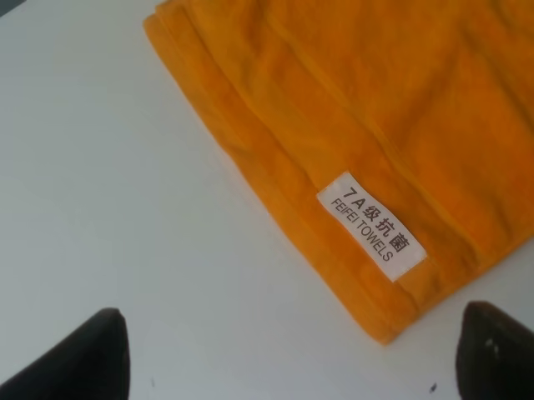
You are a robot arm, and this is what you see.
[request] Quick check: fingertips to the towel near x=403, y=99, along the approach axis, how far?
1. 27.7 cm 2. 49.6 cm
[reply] 1. 27.7 cm
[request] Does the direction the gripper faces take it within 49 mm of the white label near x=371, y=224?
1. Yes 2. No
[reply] 2. No
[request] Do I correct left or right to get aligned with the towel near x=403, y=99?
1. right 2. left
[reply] 1. right
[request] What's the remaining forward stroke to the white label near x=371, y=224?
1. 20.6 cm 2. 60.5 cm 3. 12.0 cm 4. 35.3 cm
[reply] 1. 20.6 cm
